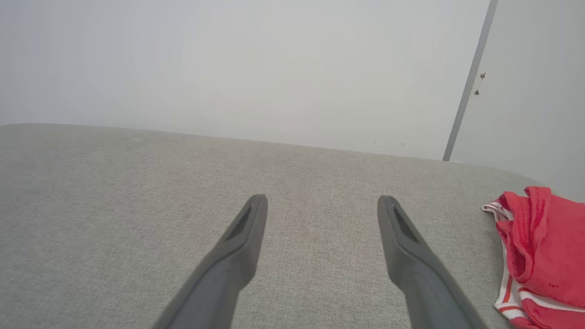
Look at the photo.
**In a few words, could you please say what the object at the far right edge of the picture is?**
A red cloth item with white stripes

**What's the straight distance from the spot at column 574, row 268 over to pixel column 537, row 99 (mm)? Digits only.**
557

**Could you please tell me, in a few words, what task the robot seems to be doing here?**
Probably handling or folding cloth

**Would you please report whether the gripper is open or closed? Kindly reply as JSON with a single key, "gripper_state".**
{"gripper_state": "open"}

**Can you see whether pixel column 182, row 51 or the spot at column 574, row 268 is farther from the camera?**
pixel column 182, row 51

